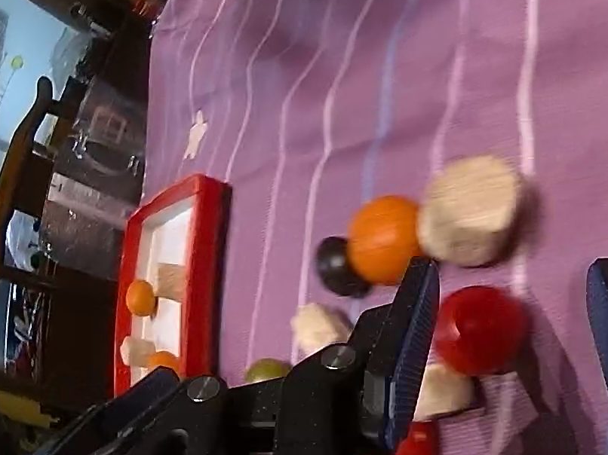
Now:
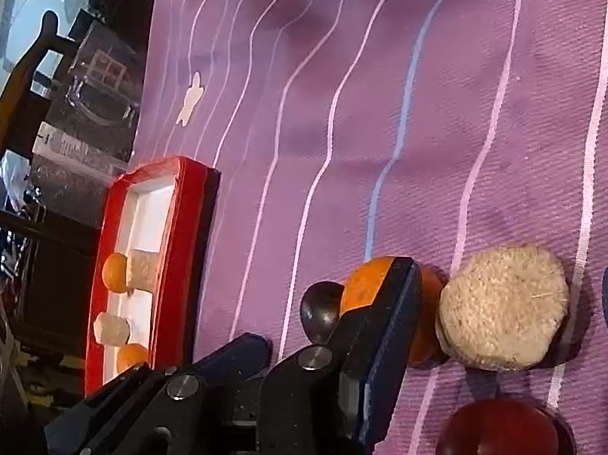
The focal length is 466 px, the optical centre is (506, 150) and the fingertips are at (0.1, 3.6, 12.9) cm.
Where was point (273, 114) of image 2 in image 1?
[275, 127]
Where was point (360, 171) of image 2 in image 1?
[353, 152]
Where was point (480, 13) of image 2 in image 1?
[435, 18]
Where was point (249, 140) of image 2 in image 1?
[256, 153]
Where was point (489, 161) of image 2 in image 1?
[451, 121]
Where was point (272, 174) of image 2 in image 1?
[280, 175]
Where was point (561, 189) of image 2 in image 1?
[507, 127]
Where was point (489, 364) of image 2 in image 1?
[464, 253]
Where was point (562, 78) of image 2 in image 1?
[500, 51]
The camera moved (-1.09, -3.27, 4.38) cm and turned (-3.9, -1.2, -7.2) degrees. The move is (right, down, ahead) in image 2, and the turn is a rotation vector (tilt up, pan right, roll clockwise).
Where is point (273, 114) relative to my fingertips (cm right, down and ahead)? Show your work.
Same point in image 1: (275, 127)
Lens distortion: significant, but it mostly cancels in the depth
Without the rotation = (275, 127) rotated by (3.9, 1.2, 7.2) degrees = (292, 67)
Shift in y = 67 − 114 = -47 px
Pixels from centre = 67 − 150 = -83 px
Depth = (focal length × move down − pixels from centre × move ahead) / shift = (466 × (-3.27) − (-83) × 4.38) / (-47) = (-1523.82 − (-363.54)) / (-47) = -1160.28 / (-47) = 24.7 cm
Right of the camera ≈ -13.6 cm
Down from the camera ≈ -2.1 cm
Offset = (right, down, depth) − fingertips = (-13.6, -2.1, 24.7) − (0.1, 3.6, 12.9) = (-13.7, -5.7, 11.8) cm
Would closing now pinch that exact spot? no
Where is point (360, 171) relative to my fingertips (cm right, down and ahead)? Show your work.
Same point in image 1: (353, 152)
Lens distortion: small
Without the rotation = (353, 152) rotated by (3.9, 1.2, 7.2) degrees = (366, 102)
Shift in y = 102 − 171 = -69 px
Pixels from centre = 102 − 150 = -48 px
Depth = (focal length × move down − pixels from centre × move ahead) / shift = (466 × (-3.27) − (-48) × 4.38) / (-69) = (-1523.82 − (-210.24)) / (-69) = -1313.58 / (-69) = 19.0 cm
Right of the camera ≈ -6.2 cm
Down from the camera ≈ 0.9 cm
Offset = (right, down, depth) − fingertips = (-6.2, 0.9, 19.0) − (0.1, 3.6, 12.9) = (-6.3, -2.7, 6.1) cm
Would closing now pinch that exact spot? no
